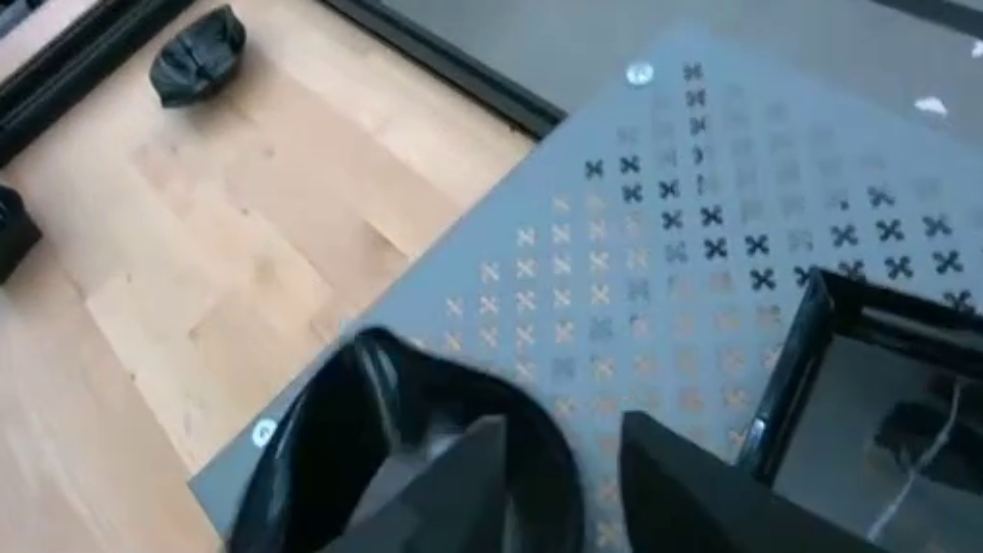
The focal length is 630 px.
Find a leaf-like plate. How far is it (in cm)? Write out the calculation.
Location: (201, 52)
Endpoints: (156, 89), (243, 31)
Size in pixels = √((243 − 156)² + (89 − 31)²) = 105 px
Real size ≈ 8.4 cm
Distance from the camera = focal length × real size / size in pixels = 630 × 8.4 / 105 = 50.4 cm
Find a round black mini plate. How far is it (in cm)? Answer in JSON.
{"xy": [359, 461], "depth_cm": 15.6}
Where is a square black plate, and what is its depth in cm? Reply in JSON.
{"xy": [920, 424], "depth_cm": 12.8}
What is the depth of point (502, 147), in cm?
41.4
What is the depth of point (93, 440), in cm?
40.8
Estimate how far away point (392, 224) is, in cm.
41.3
